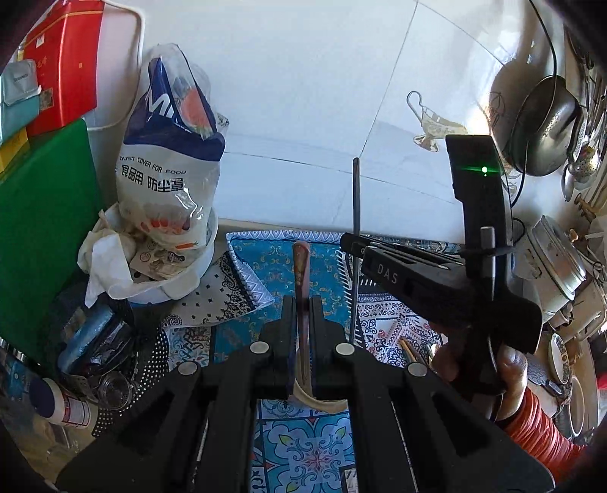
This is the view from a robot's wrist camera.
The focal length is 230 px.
the surface at x=155, y=160 or the surface at x=179, y=407 farther away: The surface at x=155, y=160.
viewer distance to the surface at x=255, y=135: 287 mm.
the surface at x=232, y=230-the surface at x=322, y=353 closer to camera: The surface at x=322, y=353.
the surface at x=322, y=353 / the surface at x=155, y=160 distance: 225 mm.
